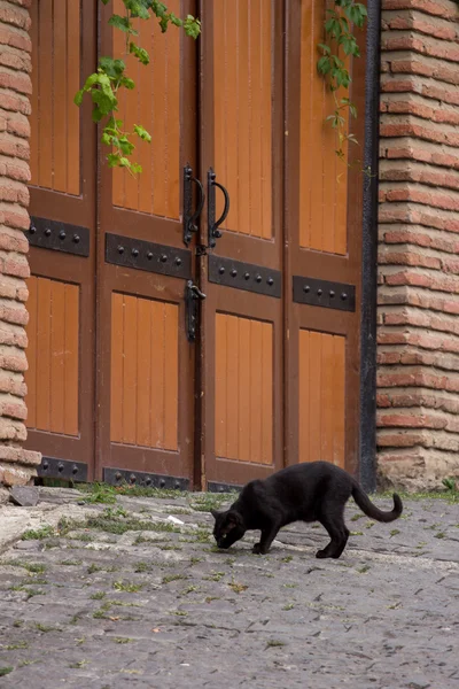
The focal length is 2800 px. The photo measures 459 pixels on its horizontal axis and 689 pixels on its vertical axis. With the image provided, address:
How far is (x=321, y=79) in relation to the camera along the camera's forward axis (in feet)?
60.9

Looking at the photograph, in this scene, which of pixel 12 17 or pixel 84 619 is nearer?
pixel 84 619

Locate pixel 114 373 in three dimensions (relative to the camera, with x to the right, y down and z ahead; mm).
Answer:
(-685, 174, 16654)

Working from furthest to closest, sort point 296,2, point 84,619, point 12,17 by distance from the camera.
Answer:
1. point 296,2
2. point 12,17
3. point 84,619

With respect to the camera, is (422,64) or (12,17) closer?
(12,17)

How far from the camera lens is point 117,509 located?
47.4 ft

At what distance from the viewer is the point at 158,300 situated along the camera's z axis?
17.1 m

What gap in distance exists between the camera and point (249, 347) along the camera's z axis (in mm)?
17816

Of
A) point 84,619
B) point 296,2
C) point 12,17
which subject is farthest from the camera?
point 296,2

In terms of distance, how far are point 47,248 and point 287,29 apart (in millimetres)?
2906

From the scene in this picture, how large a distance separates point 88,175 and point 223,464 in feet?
6.88

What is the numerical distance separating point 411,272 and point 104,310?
2.68 meters

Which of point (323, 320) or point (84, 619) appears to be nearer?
point (84, 619)

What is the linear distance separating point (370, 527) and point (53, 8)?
12.1 feet

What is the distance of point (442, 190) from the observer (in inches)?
739

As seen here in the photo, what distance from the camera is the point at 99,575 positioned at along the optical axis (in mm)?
11986

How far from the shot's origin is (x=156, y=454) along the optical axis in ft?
55.7

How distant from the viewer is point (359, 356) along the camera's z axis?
18.7 m

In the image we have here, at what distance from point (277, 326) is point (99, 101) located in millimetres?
2963

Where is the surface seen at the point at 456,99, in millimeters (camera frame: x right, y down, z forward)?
(1522, -1646, 18840)

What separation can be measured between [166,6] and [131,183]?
1153 mm

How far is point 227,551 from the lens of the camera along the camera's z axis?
1323 cm

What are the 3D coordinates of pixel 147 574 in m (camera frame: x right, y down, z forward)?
(-0.35, 1.00, 12.13)
